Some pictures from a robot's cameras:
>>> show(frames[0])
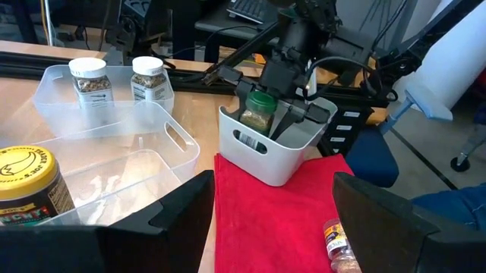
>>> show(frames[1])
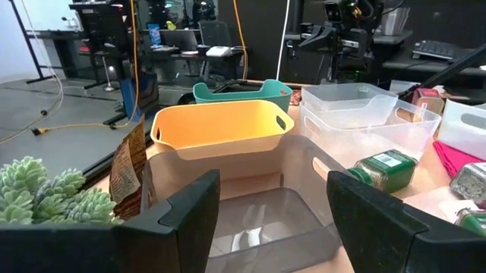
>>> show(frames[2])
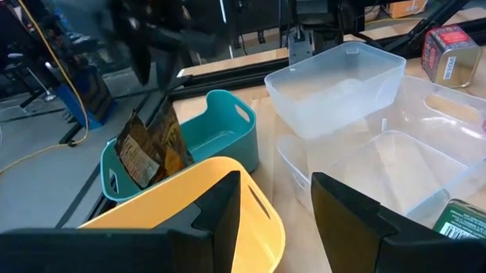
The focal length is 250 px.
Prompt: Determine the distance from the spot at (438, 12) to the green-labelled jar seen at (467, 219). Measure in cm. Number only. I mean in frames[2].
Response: 39.4

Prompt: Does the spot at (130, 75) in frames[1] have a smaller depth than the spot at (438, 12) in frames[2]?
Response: No.

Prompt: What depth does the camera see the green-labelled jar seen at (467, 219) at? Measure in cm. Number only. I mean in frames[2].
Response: 20.4

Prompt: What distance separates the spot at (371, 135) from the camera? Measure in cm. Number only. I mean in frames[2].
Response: 35.9

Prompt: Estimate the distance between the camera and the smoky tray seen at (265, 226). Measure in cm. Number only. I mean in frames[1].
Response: 28.8

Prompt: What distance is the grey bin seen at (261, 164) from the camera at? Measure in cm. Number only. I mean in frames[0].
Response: 34.5

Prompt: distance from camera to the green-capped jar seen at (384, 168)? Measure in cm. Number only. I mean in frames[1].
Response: 32.2

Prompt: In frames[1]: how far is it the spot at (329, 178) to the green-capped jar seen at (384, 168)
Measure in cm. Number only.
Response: 26.5

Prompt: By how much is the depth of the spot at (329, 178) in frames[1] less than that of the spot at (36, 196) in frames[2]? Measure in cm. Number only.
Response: 184.8

